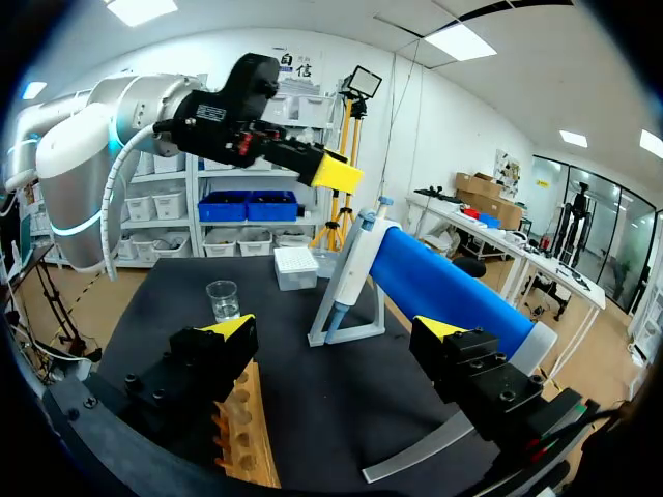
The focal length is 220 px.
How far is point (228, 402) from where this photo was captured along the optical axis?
184 millimetres

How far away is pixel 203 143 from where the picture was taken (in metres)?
0.163

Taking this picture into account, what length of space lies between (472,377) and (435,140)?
10.412ft

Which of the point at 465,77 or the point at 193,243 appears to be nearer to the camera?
the point at 193,243

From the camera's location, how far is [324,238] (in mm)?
2048

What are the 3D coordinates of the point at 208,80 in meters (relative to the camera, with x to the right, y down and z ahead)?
(-1.308, -1.666, 1.491)

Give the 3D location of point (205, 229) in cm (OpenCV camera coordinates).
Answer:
(-124.0, -12.1, 181.7)

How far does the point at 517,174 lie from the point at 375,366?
5.093m

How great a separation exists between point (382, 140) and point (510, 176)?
3.117 metres

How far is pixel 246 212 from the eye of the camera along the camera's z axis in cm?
168.6

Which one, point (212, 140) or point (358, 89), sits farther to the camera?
point (358, 89)

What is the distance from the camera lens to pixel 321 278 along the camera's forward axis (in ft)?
2.084

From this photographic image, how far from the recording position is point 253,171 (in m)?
1.566

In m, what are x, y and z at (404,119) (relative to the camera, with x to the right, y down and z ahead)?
(0.854, -1.526, 2.322)

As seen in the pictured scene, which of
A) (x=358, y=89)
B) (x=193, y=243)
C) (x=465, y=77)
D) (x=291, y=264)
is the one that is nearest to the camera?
(x=291, y=264)

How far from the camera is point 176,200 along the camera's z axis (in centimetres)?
147.4

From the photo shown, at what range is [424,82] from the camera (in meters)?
2.173

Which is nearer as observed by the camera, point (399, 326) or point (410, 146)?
point (399, 326)

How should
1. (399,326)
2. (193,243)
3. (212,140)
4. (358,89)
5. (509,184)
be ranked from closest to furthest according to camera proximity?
(212,140) < (399,326) < (358,89) < (193,243) < (509,184)

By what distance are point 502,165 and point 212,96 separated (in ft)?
15.099

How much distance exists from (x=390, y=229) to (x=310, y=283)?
36.8cm

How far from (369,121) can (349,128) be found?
11.69 inches

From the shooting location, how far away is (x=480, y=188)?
264.9 centimetres
